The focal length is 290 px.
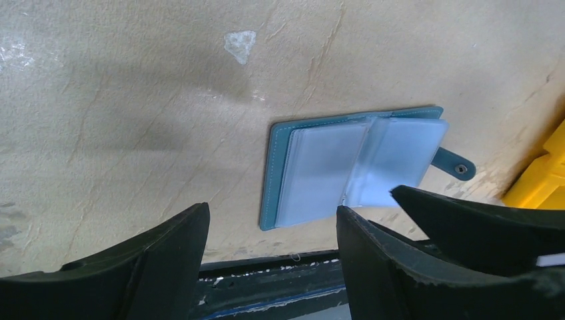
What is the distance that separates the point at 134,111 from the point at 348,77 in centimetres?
13.0

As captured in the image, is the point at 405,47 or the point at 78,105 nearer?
the point at 78,105

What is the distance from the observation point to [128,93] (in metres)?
0.14

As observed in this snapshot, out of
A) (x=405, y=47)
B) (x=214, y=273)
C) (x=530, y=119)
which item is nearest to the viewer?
(x=405, y=47)

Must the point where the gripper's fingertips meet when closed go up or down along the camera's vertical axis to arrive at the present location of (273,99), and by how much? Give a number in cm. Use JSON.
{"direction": "up", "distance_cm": 6.3}

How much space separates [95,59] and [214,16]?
0.183 ft

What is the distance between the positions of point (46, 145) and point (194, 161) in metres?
0.07

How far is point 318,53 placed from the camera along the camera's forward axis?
168mm

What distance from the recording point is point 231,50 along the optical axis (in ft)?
0.48

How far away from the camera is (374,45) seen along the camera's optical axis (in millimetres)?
182

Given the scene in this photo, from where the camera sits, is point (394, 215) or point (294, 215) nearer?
point (294, 215)

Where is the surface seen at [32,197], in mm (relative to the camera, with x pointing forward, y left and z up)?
(148, 133, -18)

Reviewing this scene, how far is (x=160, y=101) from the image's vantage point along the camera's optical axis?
14.6cm

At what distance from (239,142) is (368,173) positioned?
12.4 centimetres

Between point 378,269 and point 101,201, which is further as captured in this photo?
point 101,201

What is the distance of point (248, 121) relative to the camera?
0.18m

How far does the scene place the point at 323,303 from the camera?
0.39 metres

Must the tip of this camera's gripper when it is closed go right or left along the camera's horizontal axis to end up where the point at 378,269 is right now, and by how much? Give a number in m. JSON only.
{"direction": "right", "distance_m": 0.034}

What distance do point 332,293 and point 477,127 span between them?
0.27m

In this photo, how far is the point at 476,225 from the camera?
0.18 m

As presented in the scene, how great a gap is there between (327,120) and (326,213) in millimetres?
92

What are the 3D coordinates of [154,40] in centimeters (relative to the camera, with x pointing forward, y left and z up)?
(12.9, 6.0, 5.6)

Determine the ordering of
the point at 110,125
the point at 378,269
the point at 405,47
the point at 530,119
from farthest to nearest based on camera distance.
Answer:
the point at 530,119 → the point at 405,47 → the point at 110,125 → the point at 378,269

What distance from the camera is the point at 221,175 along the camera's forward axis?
0.633 ft

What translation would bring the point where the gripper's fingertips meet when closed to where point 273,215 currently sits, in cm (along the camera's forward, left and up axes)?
(8.5, 0.3, -1.9)

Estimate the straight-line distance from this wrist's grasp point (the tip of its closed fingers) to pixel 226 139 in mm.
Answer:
57

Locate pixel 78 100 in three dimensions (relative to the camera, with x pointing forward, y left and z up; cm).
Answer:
(13.0, 9.6, 2.9)
